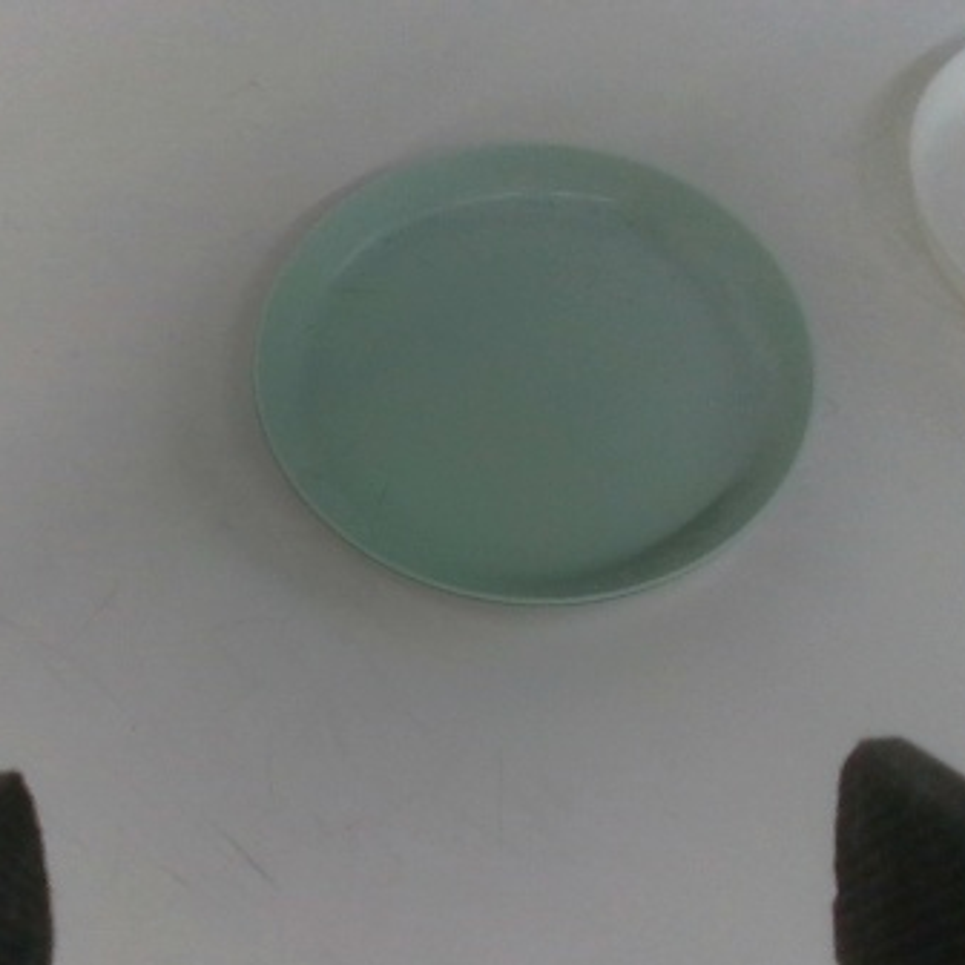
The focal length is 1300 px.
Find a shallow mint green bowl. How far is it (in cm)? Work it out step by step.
Position in the image: (535, 357)
Edges: (257, 374), (811, 374)
Apparent size = 811 - 257 = 554 px
True size ≈ 19.2 cm
Distance from the camera = focal length × true size / apparent size = 1300 × 19.2 / 554 = 45.1 cm
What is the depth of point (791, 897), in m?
0.366
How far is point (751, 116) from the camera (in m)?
0.537
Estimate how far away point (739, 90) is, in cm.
54.6
